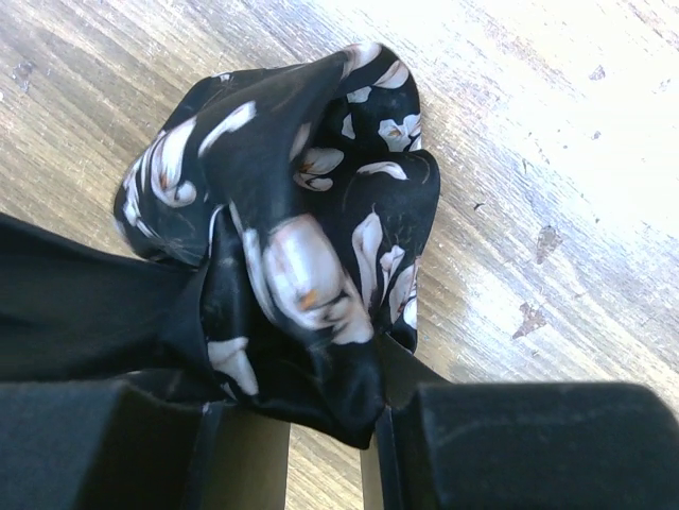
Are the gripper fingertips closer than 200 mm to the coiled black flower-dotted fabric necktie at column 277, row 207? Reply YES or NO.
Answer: YES
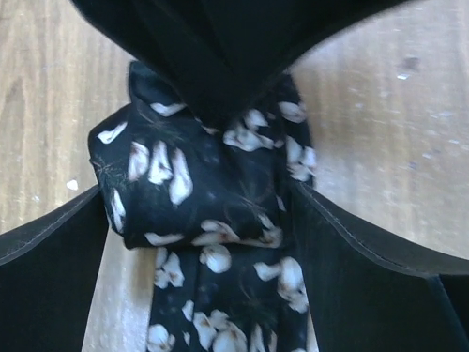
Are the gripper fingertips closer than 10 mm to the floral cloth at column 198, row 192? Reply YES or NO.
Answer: NO
